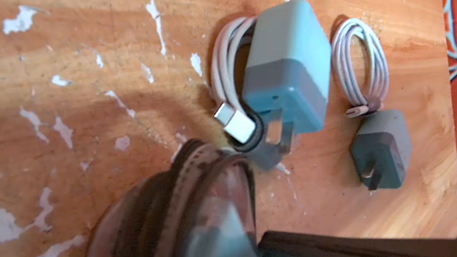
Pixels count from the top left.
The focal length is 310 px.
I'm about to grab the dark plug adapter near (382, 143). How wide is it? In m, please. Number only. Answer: 0.047
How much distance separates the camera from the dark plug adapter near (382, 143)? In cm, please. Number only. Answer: 21.8
